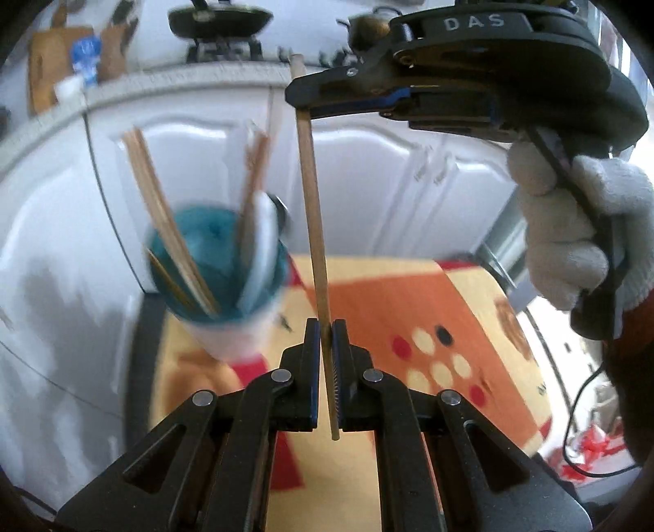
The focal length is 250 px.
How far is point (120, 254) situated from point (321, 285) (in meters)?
0.785

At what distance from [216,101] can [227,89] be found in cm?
3.4

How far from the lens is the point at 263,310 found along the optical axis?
0.199 meters

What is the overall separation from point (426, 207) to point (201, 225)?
2.216ft

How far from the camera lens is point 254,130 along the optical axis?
0.457 meters

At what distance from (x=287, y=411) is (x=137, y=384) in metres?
0.837

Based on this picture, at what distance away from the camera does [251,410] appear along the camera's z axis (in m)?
0.062

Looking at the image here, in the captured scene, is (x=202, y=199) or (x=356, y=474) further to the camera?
(x=202, y=199)

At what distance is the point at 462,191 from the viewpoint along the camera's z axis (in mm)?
685

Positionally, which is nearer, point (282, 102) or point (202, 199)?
point (282, 102)

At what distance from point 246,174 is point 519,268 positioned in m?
1.264

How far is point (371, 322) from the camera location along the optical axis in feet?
1.112

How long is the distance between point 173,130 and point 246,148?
0.565 feet

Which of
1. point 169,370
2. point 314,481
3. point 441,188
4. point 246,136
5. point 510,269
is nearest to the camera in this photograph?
point 314,481

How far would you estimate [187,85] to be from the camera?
327mm

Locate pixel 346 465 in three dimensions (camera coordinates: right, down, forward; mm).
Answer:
(24, 208, 205)

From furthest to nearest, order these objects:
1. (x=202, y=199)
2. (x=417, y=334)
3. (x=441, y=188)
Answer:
(x=441, y=188) > (x=202, y=199) > (x=417, y=334)

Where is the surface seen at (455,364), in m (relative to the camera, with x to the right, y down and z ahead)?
(0.191, 0.140, 0.311)

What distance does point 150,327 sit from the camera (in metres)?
0.715

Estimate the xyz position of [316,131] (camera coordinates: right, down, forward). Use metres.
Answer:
(-0.014, -0.294, 0.488)

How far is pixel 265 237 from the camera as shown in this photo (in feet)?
0.617

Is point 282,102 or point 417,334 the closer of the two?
point 417,334

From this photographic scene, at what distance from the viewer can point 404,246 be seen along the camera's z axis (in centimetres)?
83.9
